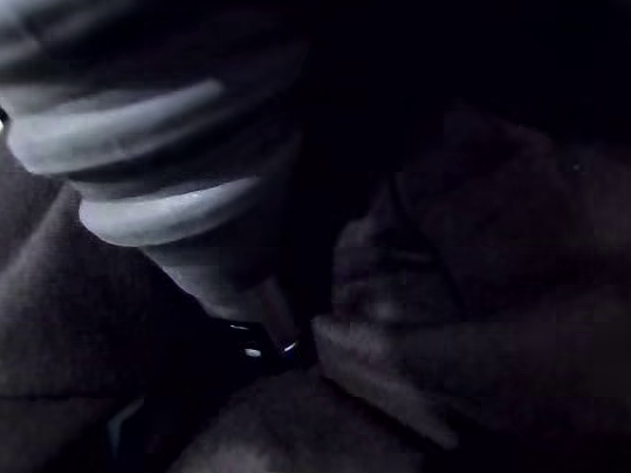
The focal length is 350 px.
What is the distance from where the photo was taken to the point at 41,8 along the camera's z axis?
0.047 meters

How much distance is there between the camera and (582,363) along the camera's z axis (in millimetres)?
75

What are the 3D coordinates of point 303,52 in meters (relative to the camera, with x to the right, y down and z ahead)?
(-0.002, -0.032, 0.061)

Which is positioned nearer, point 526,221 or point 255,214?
point 255,214

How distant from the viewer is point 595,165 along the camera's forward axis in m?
0.099

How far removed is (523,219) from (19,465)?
0.424ft

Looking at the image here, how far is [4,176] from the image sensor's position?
0.260ft

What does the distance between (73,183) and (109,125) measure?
0.045 ft

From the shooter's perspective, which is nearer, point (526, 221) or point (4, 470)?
point (4, 470)

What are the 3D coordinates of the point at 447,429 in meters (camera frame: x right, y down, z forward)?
(0.029, 0.042, 0.080)

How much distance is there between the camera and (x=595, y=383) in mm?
75

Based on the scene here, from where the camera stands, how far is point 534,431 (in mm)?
77

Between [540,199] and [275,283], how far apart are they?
73mm

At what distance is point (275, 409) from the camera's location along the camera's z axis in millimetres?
88

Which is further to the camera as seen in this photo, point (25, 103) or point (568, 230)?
point (568, 230)

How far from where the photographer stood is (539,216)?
0.314 feet

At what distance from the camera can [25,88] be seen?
5.7 centimetres

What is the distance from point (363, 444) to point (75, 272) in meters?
0.076

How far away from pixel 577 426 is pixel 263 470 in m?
0.067

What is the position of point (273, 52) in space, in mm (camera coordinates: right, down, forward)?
(-7, -32, 61)
